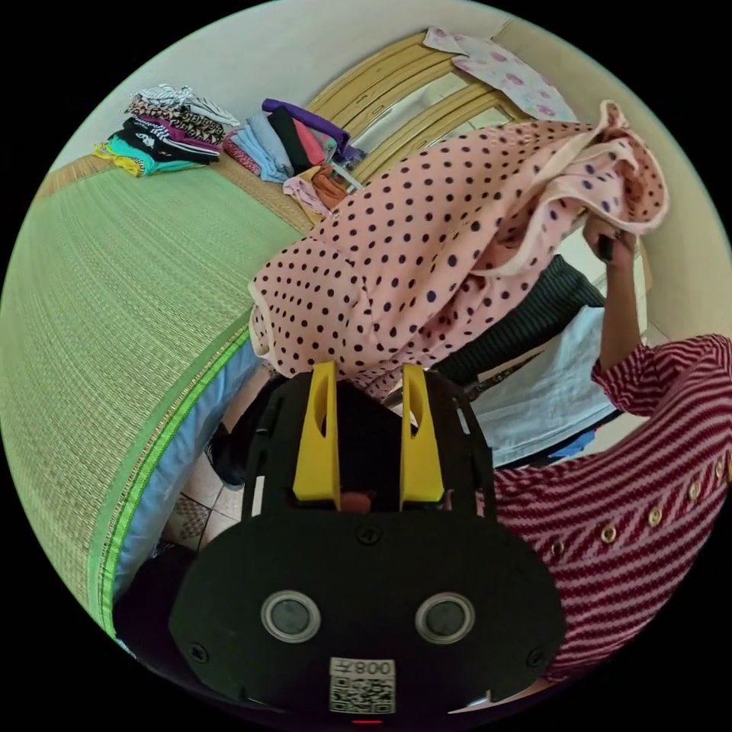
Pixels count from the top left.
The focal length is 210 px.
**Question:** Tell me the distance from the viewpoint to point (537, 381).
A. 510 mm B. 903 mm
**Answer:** A. 510 mm

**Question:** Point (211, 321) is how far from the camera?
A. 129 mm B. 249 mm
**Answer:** B. 249 mm

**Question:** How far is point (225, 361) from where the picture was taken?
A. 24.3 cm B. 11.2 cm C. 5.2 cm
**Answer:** A. 24.3 cm

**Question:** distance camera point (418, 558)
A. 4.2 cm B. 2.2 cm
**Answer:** A. 4.2 cm

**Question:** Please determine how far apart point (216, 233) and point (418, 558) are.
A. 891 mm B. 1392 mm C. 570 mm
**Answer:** C. 570 mm

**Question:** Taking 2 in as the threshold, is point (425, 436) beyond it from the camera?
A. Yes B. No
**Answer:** A. Yes

